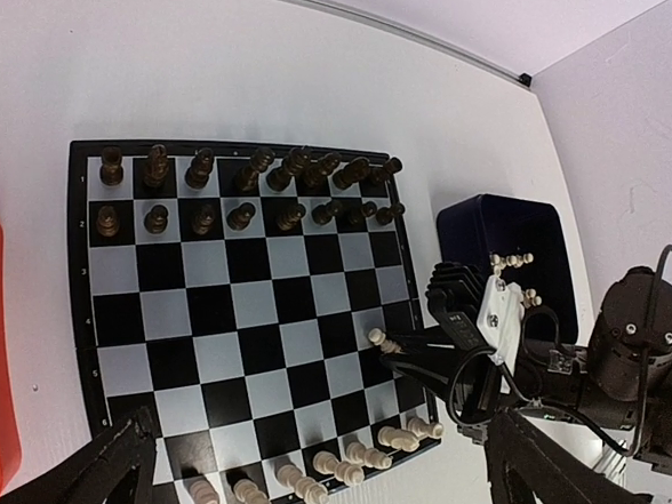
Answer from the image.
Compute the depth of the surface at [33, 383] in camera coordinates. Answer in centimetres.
approx. 19.0 cm

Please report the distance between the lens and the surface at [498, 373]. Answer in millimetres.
approx. 231 mm

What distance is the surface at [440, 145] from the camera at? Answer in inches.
approx. 17.4 in

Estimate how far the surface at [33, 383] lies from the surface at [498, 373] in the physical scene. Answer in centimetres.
approx. 30.5 cm

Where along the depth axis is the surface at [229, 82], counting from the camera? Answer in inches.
approx. 12.3 in

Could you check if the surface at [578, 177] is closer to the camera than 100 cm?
yes

